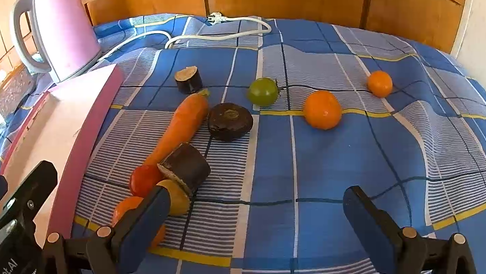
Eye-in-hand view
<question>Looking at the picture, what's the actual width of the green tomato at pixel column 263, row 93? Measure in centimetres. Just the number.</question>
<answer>3.2</answer>
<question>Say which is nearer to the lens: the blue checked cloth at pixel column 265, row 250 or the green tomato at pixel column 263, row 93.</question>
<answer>blue checked cloth</answer>
